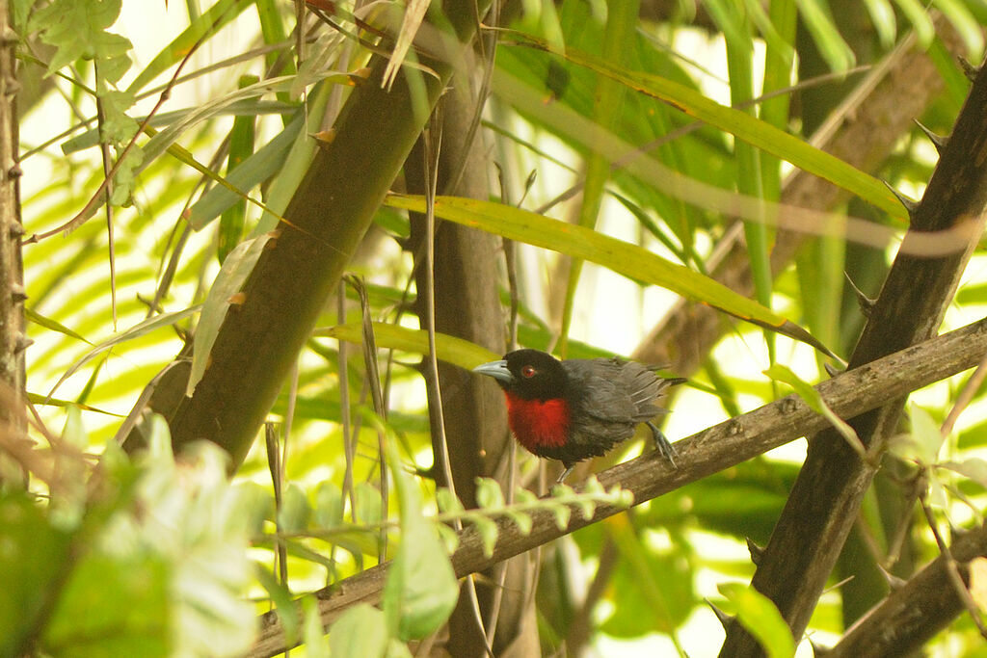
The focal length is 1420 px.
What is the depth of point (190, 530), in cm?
42.7
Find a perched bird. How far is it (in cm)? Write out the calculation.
Location: (577, 403)
Endpoints: (473, 371), (662, 412)
Size in the image = √((662 - 473)² + (412 - 371)²) = 193 px
Actual size ≈ 13.2 cm
Depth = focal length × actual size / size in the image = 1420 × 13.2 / 193 = 97.1 cm
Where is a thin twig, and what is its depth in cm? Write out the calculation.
Location: (345, 406)
Endpoints: (339, 281), (354, 522)
Size in the image = √((354 - 339)² + (522 - 281)²) = 241 px
Actual size ≈ 12.2 cm
Depth = focal length × actual size / size in the image = 1420 × 12.2 / 241 = 71.9 cm
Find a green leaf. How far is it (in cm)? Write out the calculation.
Location: (602, 256)
Endpoints: (388, 197), (827, 352)
Size in the image = √((827 - 388)² + (352 - 197)²) = 466 px
Actual size ≈ 23.1 cm
Depth = focal length × actual size / size in the image = 1420 × 23.1 / 466 = 70.4 cm
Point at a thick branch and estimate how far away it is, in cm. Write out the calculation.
Location: (803, 189)
Endpoints: (660, 360), (950, 29)
Size in the image = √((950 - 660)² + (360 - 29)²) = 440 px
Actual size ≈ 30.7 cm
Depth = focal length × actual size / size in the image = 1420 × 30.7 / 440 = 99.1 cm
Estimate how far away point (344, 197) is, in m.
0.654
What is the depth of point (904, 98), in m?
0.974
